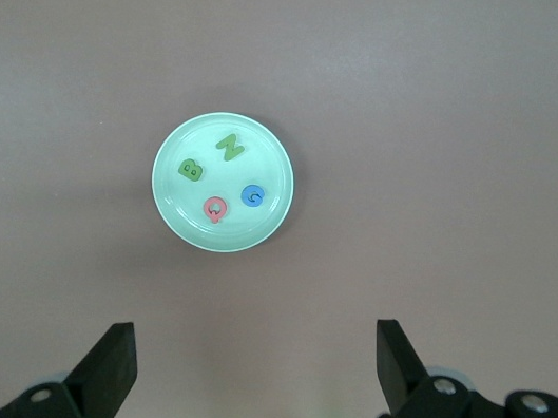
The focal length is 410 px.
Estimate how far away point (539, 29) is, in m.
0.551
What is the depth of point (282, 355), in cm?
63.5
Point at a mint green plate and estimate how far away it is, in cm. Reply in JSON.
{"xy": [223, 182], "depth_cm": 59.0}
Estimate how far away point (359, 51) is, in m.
0.561
